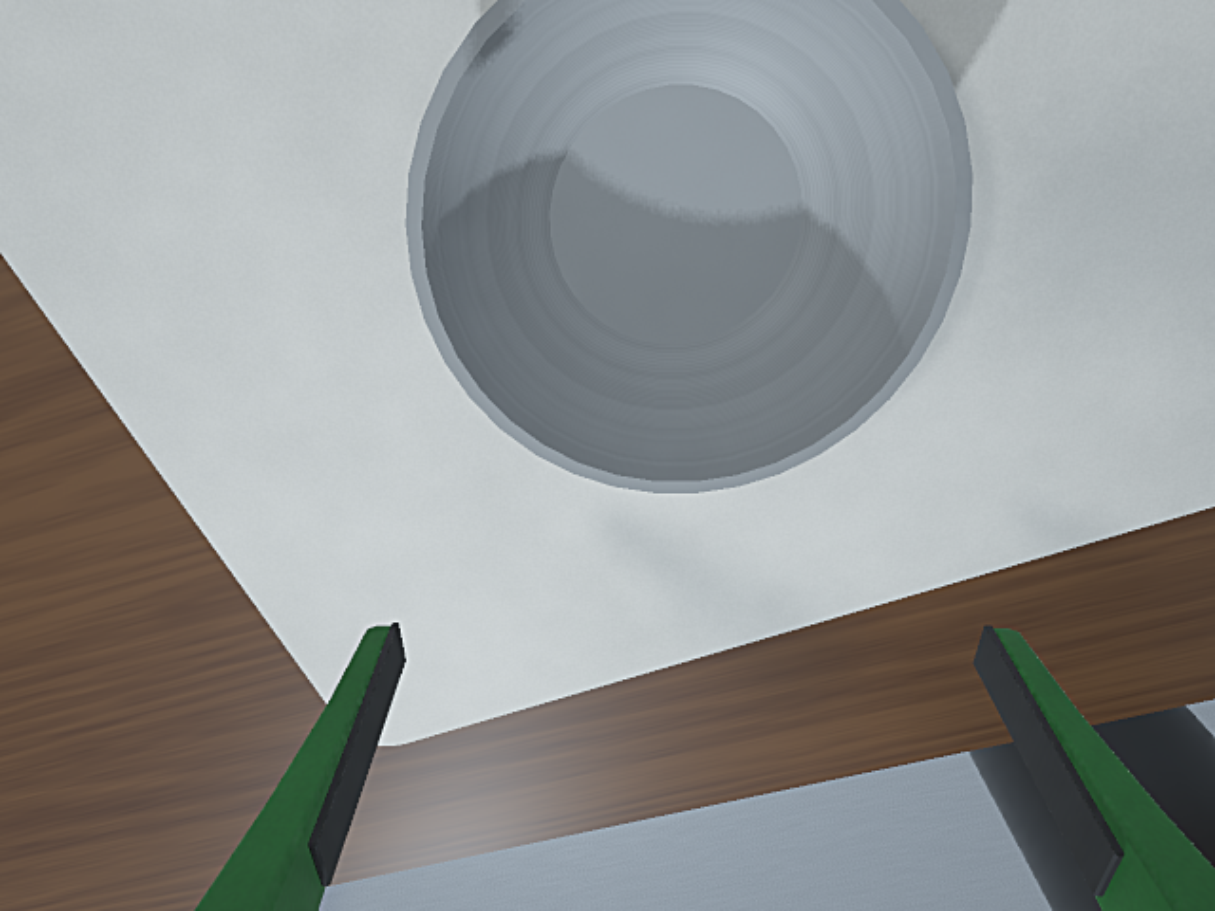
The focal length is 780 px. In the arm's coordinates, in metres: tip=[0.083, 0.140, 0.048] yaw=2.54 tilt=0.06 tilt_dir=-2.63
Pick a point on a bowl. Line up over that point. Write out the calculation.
Bowl: at (688, 228)
Where the gripper would land: (659, 447)
Offset right in the picture ≈ 0.005 m
Offset up in the picture ≈ 0.056 m
Picture right, in the arm's axes = (cos(yaw), sin(yaw)) = (cos(2.54), sin(2.54)) = (-0.824, 0.566)
Picture up, in the arm's axes = (-sin(yaw), cos(yaw)) = (-0.566, -0.824)
Move = offset right * picture right + offset up * picture up = 0.005 * (-0.824, 0.566) + 0.056 * (-0.566, -0.824) = (-0.036, -0.043) m
Target = tip + move = (0.083, 0.140) + (-0.036, -0.043) = (0.047, 0.097) m
Length of the move = sqrt((-0.036)^2 + (-0.043)^2) = 0.056 m
Lined up to begin with (within 0.02 m)? 0.056 >= 0.02, so no
